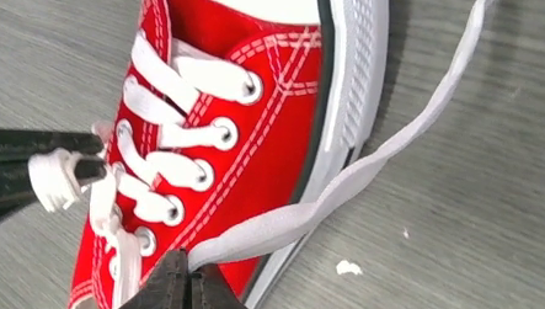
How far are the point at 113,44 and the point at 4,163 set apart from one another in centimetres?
12.9

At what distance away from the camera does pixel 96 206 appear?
18.6 centimetres

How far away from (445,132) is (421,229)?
3.4 centimetres

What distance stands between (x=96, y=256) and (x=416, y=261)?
0.116m

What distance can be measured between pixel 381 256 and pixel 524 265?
4.5 centimetres

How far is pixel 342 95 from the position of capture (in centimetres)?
16.5

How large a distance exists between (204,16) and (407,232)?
99 mm

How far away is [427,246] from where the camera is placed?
0.612ft

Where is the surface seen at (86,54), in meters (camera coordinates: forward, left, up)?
(0.273, 0.097, 0.052)

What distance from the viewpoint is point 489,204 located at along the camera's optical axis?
0.572 ft

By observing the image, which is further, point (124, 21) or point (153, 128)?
point (124, 21)

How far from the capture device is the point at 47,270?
1.085 ft

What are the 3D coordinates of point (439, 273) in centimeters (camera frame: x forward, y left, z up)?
(18.5, -5.6, -4.1)

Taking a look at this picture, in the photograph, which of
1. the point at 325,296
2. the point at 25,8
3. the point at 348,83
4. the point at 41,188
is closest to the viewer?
the point at 41,188

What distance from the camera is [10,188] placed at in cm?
14.3

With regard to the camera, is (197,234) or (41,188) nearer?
(41,188)

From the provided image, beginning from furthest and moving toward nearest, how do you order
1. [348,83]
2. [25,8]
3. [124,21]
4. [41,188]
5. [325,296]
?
[25,8] → [124,21] → [325,296] → [348,83] → [41,188]

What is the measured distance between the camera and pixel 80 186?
0.163 meters

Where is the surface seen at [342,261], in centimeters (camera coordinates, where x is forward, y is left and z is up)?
(20.6, -2.6, -4.1)

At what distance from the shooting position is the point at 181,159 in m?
0.174

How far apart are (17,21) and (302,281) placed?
226 mm

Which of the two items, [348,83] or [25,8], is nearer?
[348,83]

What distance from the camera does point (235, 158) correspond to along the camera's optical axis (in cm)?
17.1
